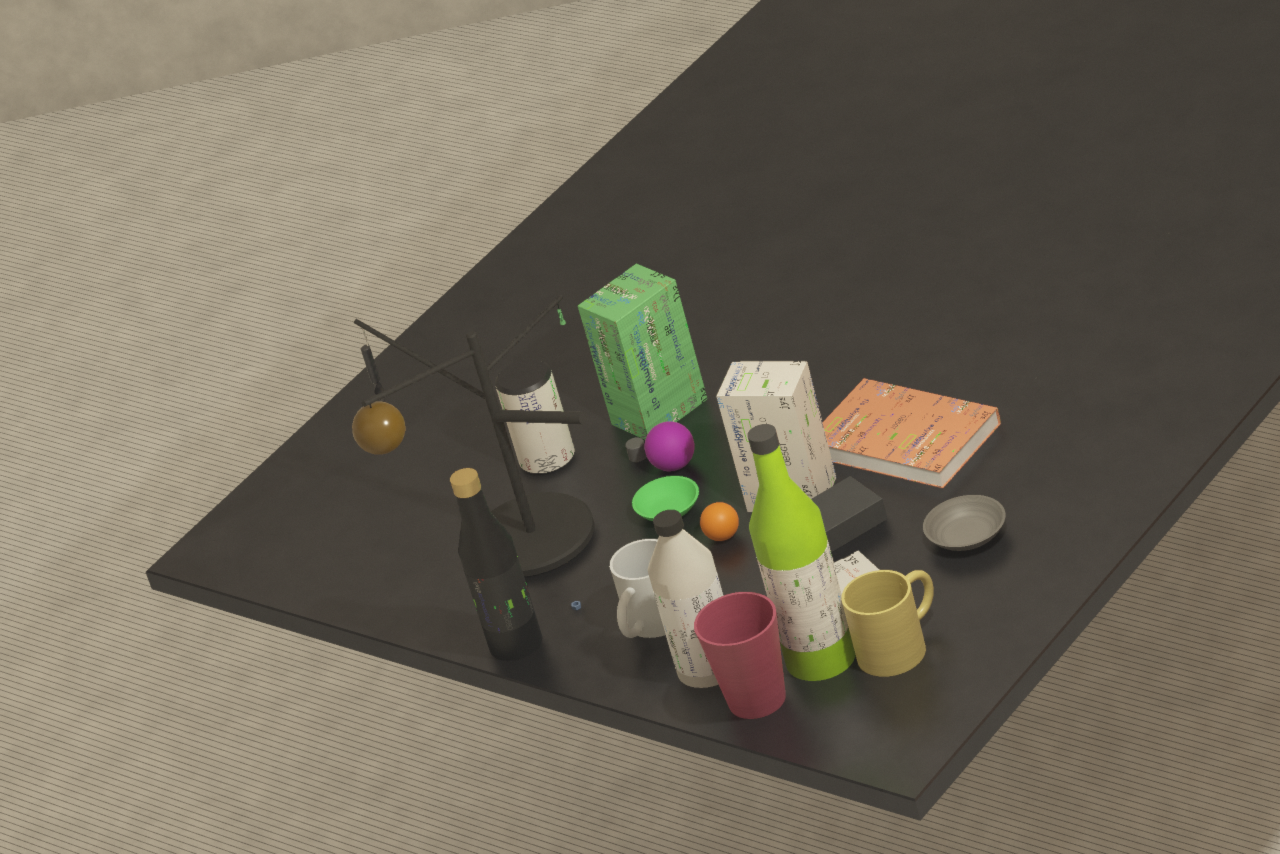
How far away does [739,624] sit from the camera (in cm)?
459.6

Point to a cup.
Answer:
(744, 652)

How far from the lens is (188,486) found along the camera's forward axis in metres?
6.468

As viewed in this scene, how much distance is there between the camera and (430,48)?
24.147 ft

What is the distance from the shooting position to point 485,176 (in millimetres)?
6986

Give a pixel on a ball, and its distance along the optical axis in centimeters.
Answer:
(669, 446), 493.8 centimeters

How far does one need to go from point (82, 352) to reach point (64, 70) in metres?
0.780

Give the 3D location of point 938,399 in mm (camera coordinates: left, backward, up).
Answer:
(-336, -4930, 31)

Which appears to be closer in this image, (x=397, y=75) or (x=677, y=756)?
(x=677, y=756)

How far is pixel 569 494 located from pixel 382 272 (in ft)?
6.216

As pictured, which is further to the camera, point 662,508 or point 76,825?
point 76,825

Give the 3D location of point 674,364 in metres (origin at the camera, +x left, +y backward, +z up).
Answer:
(-0.040, -5.019, 0.072)

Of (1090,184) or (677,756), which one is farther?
(677,756)

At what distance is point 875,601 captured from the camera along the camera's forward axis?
181.91 inches

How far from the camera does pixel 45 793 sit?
234.19 inches

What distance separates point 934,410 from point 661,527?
49.5 centimetres

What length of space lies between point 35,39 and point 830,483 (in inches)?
114.17

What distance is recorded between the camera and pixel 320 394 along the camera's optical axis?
658.6 centimetres

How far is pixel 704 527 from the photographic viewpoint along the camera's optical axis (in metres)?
4.829
